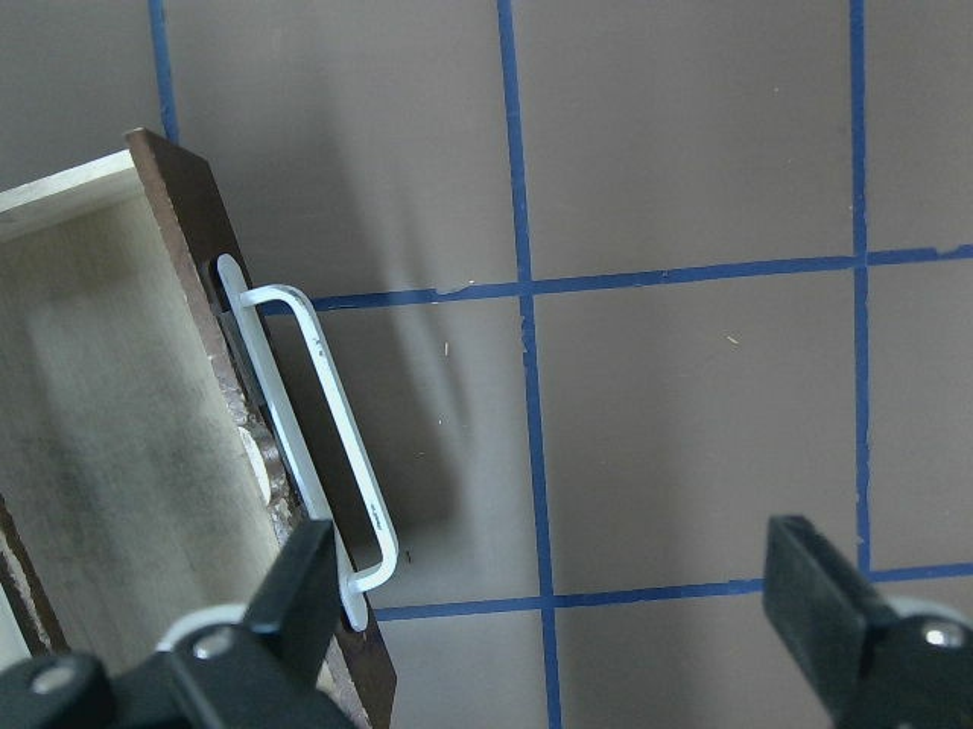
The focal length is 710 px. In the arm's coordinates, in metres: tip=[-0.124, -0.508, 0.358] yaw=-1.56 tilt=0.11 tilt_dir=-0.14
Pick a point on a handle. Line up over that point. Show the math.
Handle: pixel (245, 299)
Going straight down, the gripper lands at: (518, 369)
Gap right in the image: about -0.135 m
Gap up in the image: about 0.052 m
Image right, in the arm's axes = (cos(yaw), sin(yaw)) = (cos(-1.56), sin(-1.56)) = (0.011, -1.000)
Image up, in the arm's axes = (-sin(yaw), cos(yaw)) = (1.000, 0.011)
Move = gap right * image right + gap up * image up = -0.135 * (0.011, -1.000) + 0.052 * (1.000, 0.011) = (0.051, 0.136) m
Goal = tip + move = (-0.124, -0.508) + (0.051, 0.136) = (-0.073, -0.372) m
Distance to move = sqrt(0.051^2 + 0.136^2) = 0.145 m
Lined up before the move (within 0.02 m)? 0.145 >= 0.02, so no
